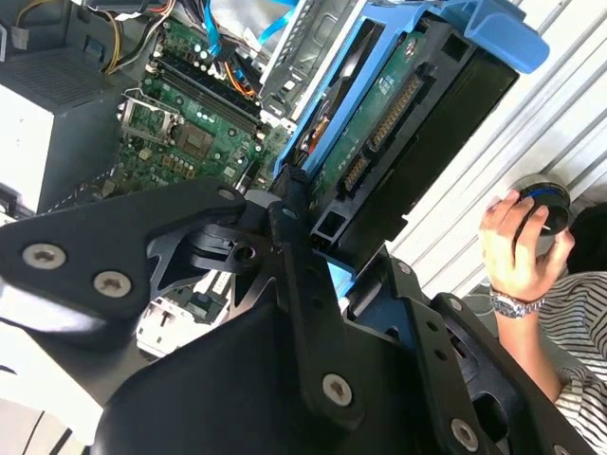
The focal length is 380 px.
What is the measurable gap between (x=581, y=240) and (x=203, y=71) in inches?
27.18

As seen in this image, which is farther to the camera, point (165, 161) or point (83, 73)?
point (165, 161)

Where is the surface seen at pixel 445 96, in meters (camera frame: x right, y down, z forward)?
(0.037, -0.034, 0.097)

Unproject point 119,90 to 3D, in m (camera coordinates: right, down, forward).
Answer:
(-0.215, -0.159, 0.439)

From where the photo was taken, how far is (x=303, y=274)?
0.088m

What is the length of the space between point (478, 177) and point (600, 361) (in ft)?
1.720

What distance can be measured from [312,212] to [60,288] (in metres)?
0.080

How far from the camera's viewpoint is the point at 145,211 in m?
0.086

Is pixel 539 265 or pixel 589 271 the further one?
pixel 589 271

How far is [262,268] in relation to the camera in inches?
3.99

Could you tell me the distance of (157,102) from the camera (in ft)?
1.526

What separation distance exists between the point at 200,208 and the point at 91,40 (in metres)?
0.479

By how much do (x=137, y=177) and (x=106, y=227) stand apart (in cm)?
50.0

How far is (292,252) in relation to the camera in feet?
0.309

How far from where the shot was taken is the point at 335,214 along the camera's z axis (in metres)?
0.122

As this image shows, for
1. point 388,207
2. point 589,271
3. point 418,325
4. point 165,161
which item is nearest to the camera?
point 418,325

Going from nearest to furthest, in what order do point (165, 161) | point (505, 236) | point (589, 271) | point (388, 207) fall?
1. point (388, 207)
2. point (505, 236)
3. point (165, 161)
4. point (589, 271)

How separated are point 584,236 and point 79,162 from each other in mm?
804

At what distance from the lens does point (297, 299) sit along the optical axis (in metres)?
0.079

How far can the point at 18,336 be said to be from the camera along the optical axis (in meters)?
0.061

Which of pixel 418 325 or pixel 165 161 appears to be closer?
pixel 418 325

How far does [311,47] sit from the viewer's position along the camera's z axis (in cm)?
42.3

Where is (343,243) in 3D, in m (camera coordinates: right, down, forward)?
(0.014, 0.006, 0.124)
